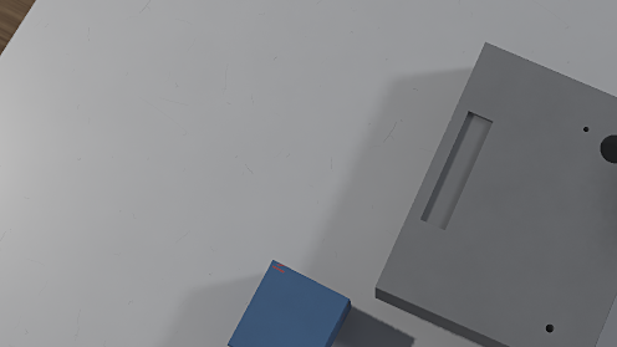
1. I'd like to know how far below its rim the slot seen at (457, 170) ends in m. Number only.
0.004
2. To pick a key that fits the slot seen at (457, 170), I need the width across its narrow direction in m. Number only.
0.020
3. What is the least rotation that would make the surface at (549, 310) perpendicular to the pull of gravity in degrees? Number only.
0
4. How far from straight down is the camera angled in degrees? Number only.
14
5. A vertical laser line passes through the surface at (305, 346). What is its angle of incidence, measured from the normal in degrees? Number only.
0
